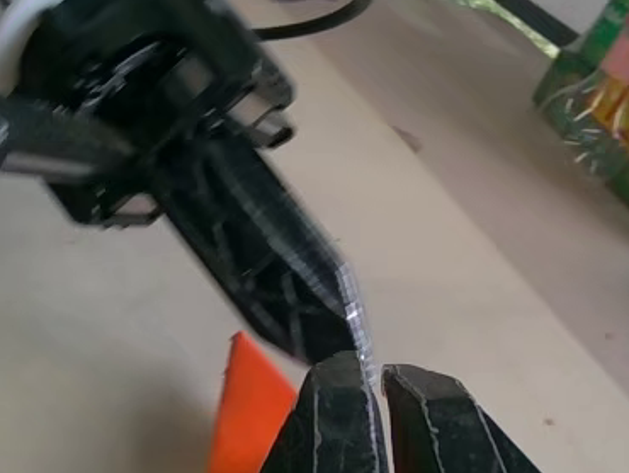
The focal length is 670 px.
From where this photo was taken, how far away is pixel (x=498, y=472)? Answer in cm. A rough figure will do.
around 7 cm
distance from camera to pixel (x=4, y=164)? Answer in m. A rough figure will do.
around 0.13 m
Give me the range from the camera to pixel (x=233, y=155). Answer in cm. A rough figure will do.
around 16 cm
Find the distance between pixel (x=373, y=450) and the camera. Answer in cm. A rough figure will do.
around 7 cm
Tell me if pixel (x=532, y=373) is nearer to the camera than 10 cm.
no
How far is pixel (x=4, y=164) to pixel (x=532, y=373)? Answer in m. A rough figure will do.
around 0.21 m
